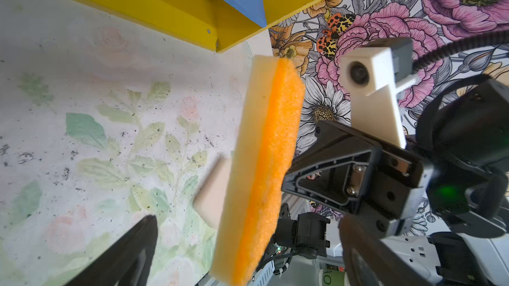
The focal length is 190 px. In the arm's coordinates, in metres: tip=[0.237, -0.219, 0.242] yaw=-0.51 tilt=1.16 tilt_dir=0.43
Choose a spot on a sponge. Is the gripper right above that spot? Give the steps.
Sponge: pixel (230, 264)
Spot straight below the gripper: (229, 226)
Gap right in the image ≈ 0.003 m
Gap up in the image ≈ -0.017 m
Image right, in the arm's axes = (cos(yaw), sin(yaw)) = (cos(-0.51), sin(-0.51)) = (0.873, -0.488)
Image up, in the arm's axes = (-sin(yaw), cos(yaw)) = (0.488, 0.873)
Move = gap right · image right + gap up · image up = 0.003 · (0.873, -0.488) + (-0.017) · (0.488, 0.873) = (-0.006, -0.016) m
Target = tip + move = (0.237, -0.219) + (-0.006, -0.016) = (0.231, -0.235) m
Length of the move = √((-0.006)² + (-0.016)²) = 0.017 m
Lined up (within 0.02 m)? 0.017 < 0.02, so yes
